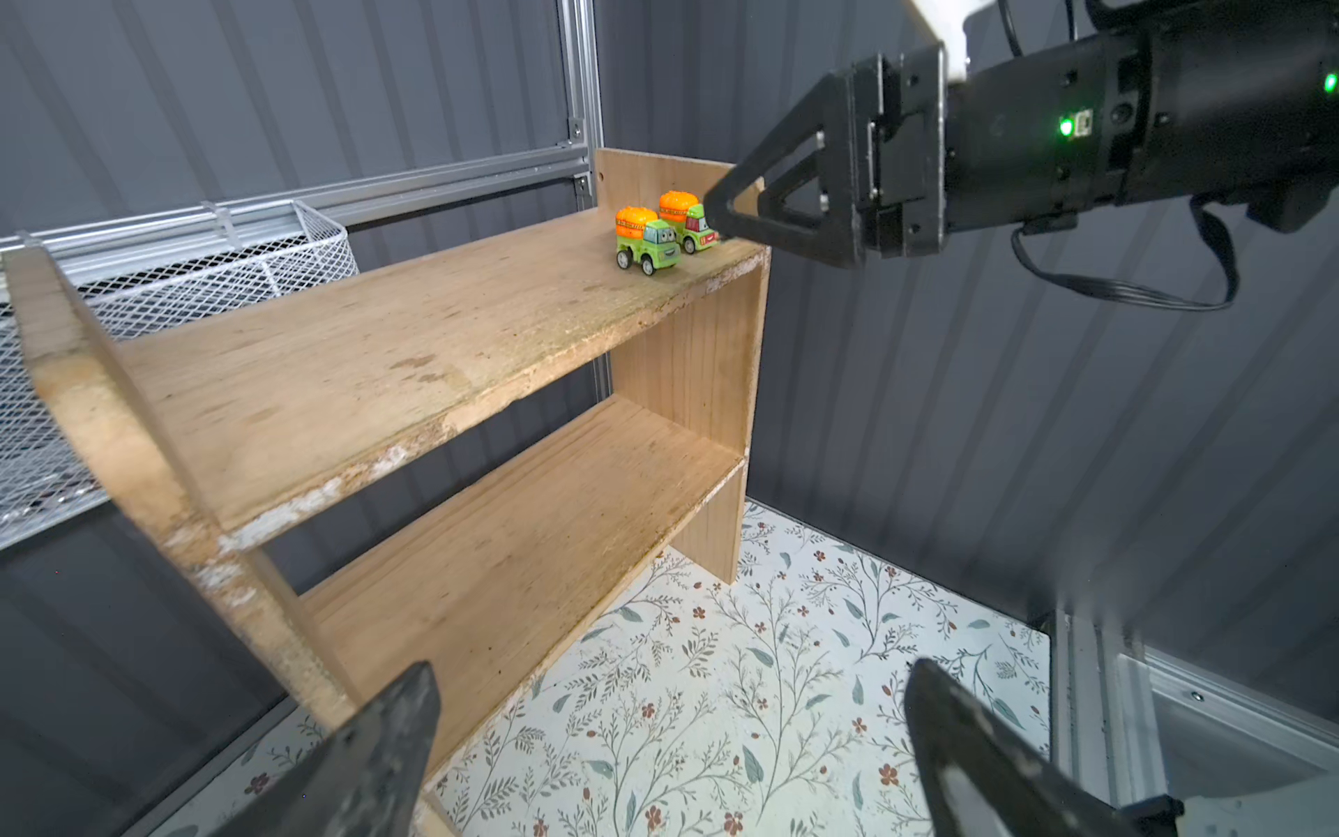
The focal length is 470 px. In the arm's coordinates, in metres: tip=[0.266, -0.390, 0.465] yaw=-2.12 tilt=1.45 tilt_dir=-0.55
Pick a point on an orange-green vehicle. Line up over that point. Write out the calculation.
Orange-green vehicle: pixel (681, 207)
Going straight down, the gripper lands: below the image
Gap right in the image ≈ 0.014 m
Gap up in the image ≈ 0.341 m
Image right, in the arm's axes = (cos(yaw), sin(yaw)) = (cos(-2.12), sin(-2.12)) = (-0.522, -0.853)
Image up, in the arm's axes = (-sin(yaw), cos(yaw)) = (0.853, -0.522)
Move = gap right × image right + gap up × image up = 0.014 × (-0.522, -0.853) + 0.341 × (0.853, -0.522) = (0.284, -0.190) m
Goal = tip + move = (0.266, -0.390) + (0.284, -0.190) = (0.550, -0.580) m
Length of the move = √(0.284² + (-0.190)²) = 0.342 m
Lined up before moving (within 0.02 m)? 0.342 ≥ 0.02, so no
